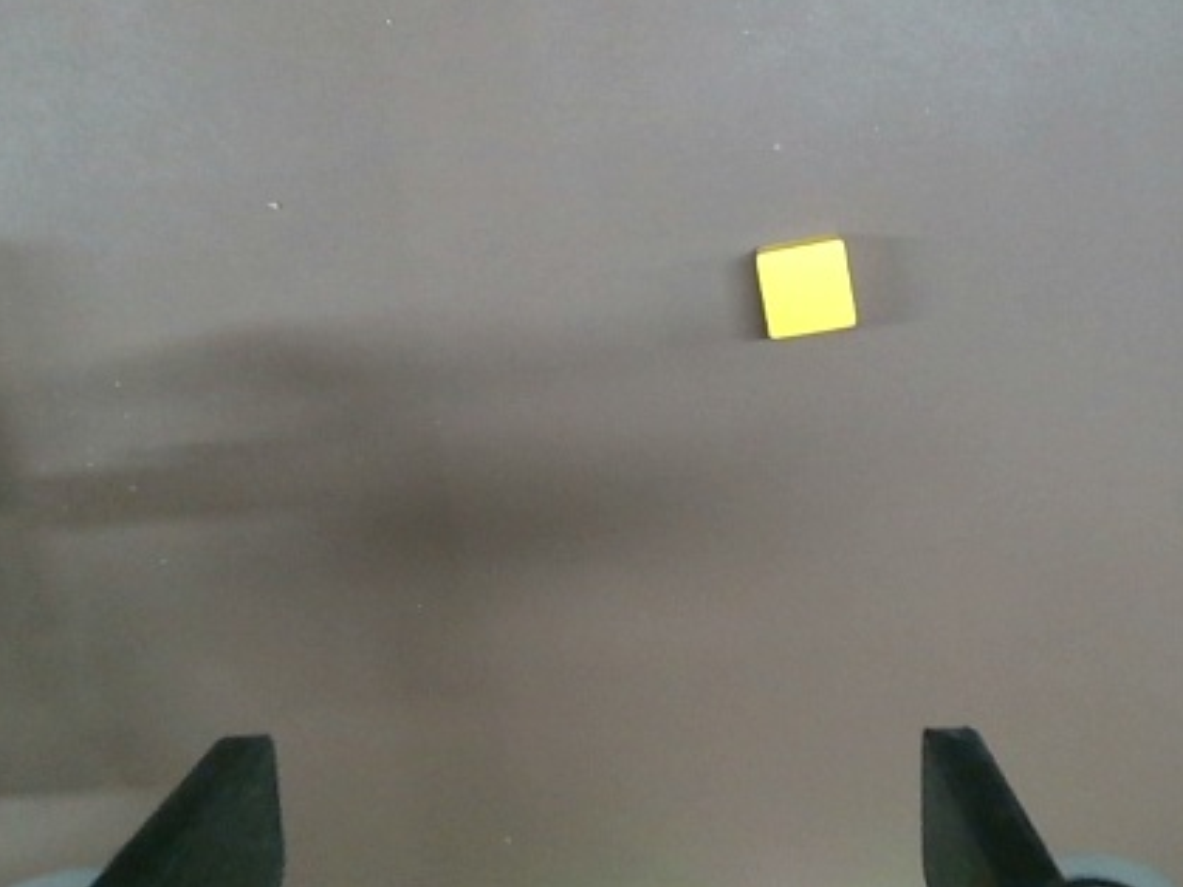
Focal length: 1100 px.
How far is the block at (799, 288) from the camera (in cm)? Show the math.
True size ≈ 5.0 cm
Opposite edges: (764, 295), (850, 280)
Size in the image = sqrt((850 - 764)^2 + (295 - 280)^2) = 87 px
Distance from the camera = focal length * true size / size in the image = 1100 * 5.0 / 87 = 63.2 cm
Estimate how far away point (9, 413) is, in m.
0.728
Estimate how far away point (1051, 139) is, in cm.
63.1
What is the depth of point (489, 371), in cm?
69.0
